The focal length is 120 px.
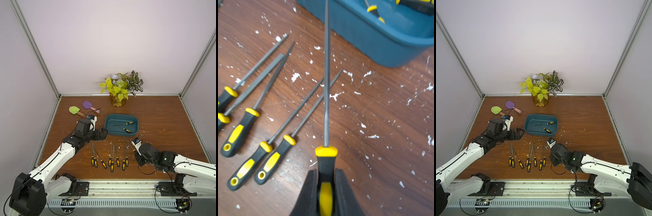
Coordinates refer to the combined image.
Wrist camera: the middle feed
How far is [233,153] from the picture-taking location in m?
0.148

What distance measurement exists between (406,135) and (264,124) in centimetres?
19.7

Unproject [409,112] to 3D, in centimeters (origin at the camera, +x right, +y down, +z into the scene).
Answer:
(11.5, 0.5, 17.7)

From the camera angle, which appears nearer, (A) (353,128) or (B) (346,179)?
(B) (346,179)

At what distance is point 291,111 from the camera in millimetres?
174

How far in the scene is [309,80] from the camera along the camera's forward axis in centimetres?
18.5

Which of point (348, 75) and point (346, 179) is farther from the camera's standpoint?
point (348, 75)

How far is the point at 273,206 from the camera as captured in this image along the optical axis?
5.83 inches

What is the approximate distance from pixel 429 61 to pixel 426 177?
0.155 metres

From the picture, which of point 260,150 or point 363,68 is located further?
point 363,68

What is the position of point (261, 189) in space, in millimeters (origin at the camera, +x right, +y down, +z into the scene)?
(-84, 98, 152)

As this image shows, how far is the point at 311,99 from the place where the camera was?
17.9cm

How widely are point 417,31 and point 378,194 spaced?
229 mm

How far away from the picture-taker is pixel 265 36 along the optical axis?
0.201 m

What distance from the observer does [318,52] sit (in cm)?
19.5

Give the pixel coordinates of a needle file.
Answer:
(326,84)

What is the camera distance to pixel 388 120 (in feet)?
0.573

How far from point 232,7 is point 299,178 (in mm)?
300
